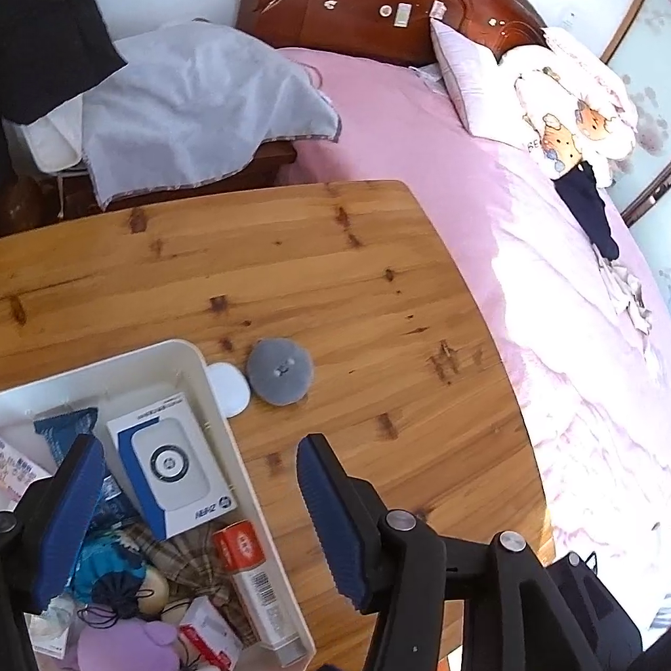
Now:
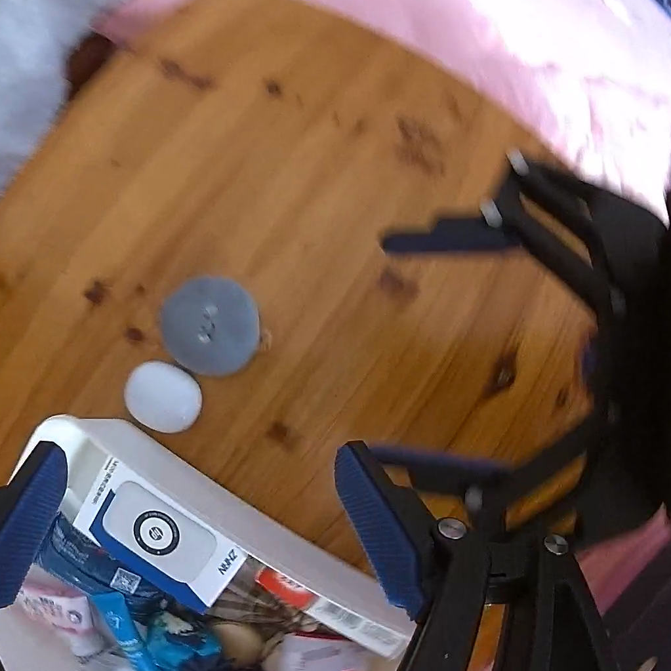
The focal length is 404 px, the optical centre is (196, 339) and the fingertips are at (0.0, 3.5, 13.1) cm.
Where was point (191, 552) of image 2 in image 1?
[185, 490]
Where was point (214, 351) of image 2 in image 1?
[276, 385]
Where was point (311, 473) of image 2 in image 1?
[284, 494]
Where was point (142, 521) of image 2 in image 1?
[164, 450]
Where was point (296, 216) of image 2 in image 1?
[357, 350]
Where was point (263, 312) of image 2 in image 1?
[313, 385]
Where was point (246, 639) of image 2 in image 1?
[161, 589]
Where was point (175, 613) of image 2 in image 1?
[128, 534]
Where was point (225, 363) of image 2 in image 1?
[276, 397]
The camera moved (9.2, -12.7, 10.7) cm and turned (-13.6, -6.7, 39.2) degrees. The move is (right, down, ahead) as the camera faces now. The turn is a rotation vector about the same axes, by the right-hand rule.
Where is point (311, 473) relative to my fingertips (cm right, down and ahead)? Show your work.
Same point in image 1: (284, 494)
Lens distortion: small
Corrected for the turn = (284, 494) rotated by (13.6, 6.7, -39.2) degrees = (375, 298)
Parallax in y = 298 - 473 = -175 px
Pixels from centre = 298 - 339 = -41 px
Depth = (focal length * move down - pixels from centre * move ahead) / parallax = (404 * (-12.7) - (-41) * 10.7) / (-175) = (-5130.8 - (-438.7)) / (-175) = -4692.1 / (-175) = 26.8 cm
Right of the camera ≈ 8.2 cm
Down from the camera ≈ 9.5 cm
Offset = (right, down, depth) - fingertips = (8.2, 9.5, 26.8) - (0.0, 3.5, 13.1) = (8.2, 6.0, 13.7) cm
Would the fingertips close on that exact spot? no
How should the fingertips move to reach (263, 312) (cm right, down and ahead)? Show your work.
Same point in image 1: (313, 385)
Lens distortion: small
Corrected for the turn = (313, 385) rotated by (13.6, 6.7, -39.2) degrees = (337, 189)
Parallax in y = 189 - 312 = -123 px
Pixels from centre = 189 - 339 = -150 px
Depth = (focal length * move down - pixels from centre * move ahead) / parallax = (404 * (-12.7) - (-150) * 10.7) / (-123) = (-5130.8 - (-1605)) / (-123) = -3525.8 / (-123) = 28.7 cm
Right of the camera = (x - centre x) * depth / focal length = (263 - 196) * 28.7 / 404 = 4.8 cm
Down from the camera = (y - centre y) * depth / focal length = (312 - 339) * 28.7 / 404 = -1.9 cm
Offset = (right, down, depth) - fingertips = (4.8, -1.9, 28.7) - (0.0, 3.5, 13.1) = (4.8, -5.4, 15.6) cm
Would the fingertips close on that exact spot? no
